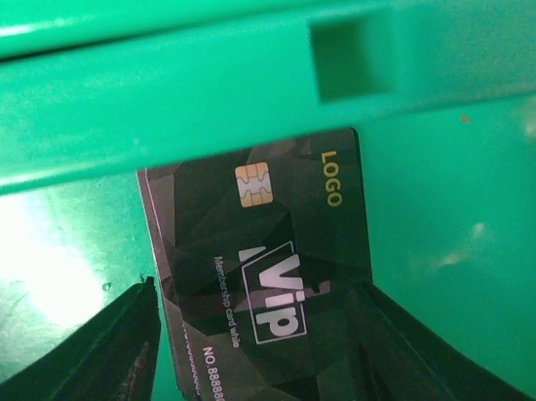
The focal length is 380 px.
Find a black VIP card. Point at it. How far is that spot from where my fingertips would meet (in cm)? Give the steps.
Where the fingertips would meet: pixel (253, 301), depth ≈ 9.6 cm
Black VIP card: pixel (258, 230), depth ≈ 8.9 cm
Forward = object depth − fingertip depth = 8.9 − 9.6 = -0.7 cm
Right of the fingertips ≈ 0.1 cm
Down from the fingertips ≈ -1.9 cm
Total distance = √(forward² + right² + down²) = √((-0.7)² + 0.1² + (-1.9)²) = 2.0 cm
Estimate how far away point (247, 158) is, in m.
0.086
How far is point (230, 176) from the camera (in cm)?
8.7
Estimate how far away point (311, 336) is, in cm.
9.4
